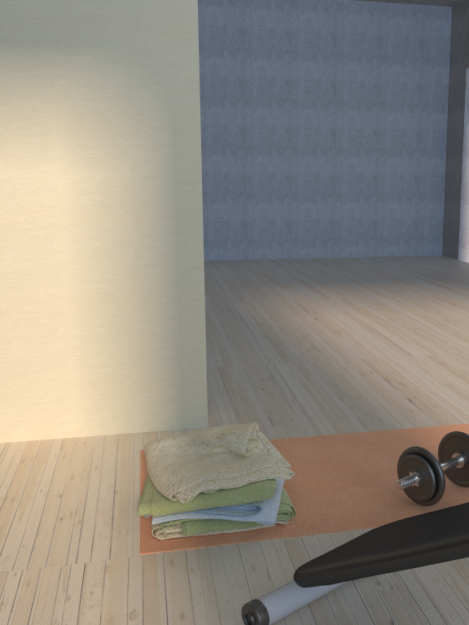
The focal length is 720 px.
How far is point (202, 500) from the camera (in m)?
2.022
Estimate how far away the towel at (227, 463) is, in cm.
207.5
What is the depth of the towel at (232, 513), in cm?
208.5
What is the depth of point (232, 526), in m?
2.071
